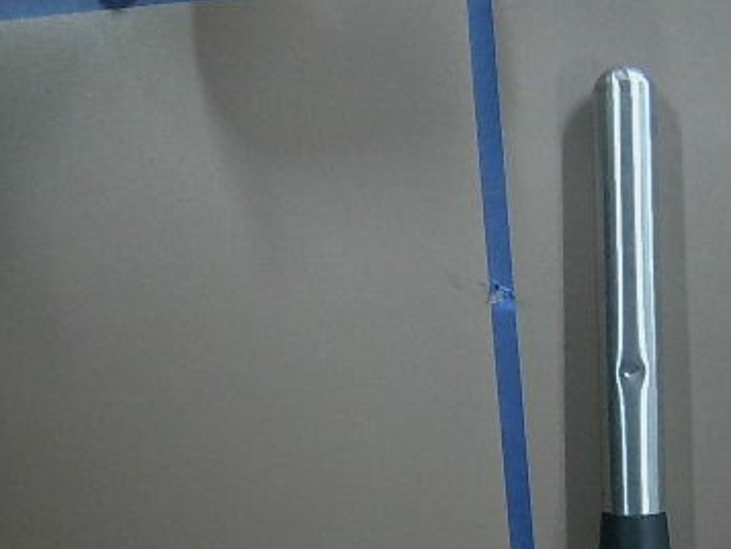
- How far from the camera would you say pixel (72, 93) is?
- 0.409 meters
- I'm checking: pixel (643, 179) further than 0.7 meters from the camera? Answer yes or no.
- no
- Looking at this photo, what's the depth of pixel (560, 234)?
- 0.381 meters
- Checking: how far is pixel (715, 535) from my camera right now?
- 0.366 meters
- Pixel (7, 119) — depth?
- 0.413 meters
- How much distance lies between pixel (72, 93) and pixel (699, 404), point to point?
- 0.284 meters
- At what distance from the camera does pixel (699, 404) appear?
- 0.370 meters
